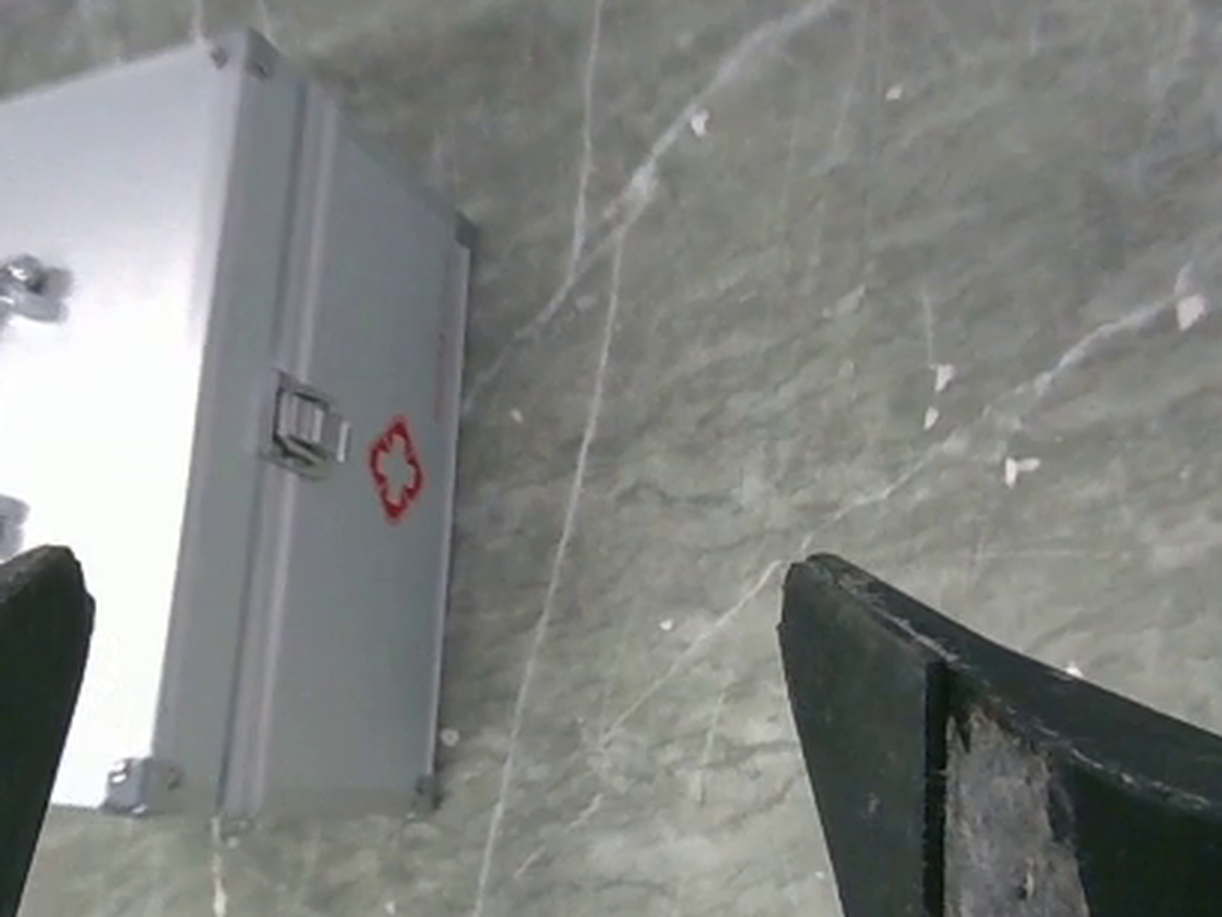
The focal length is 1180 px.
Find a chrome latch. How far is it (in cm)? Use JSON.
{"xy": [306, 427], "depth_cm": 38.9}
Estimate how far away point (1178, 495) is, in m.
0.37
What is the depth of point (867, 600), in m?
0.12
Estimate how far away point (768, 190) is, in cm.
46.0
